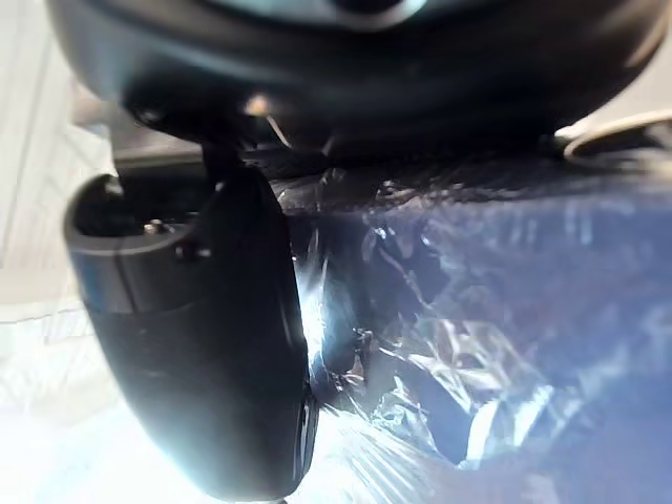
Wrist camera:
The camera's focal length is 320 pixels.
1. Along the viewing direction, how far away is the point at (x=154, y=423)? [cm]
About 6.2 centimetres
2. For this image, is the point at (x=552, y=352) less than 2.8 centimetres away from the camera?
No
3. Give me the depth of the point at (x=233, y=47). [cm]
About 4.0 centimetres
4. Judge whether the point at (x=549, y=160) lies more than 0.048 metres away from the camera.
Yes
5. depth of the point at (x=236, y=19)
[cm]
About 3.8 centimetres
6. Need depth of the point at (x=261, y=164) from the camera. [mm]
About 71 millimetres
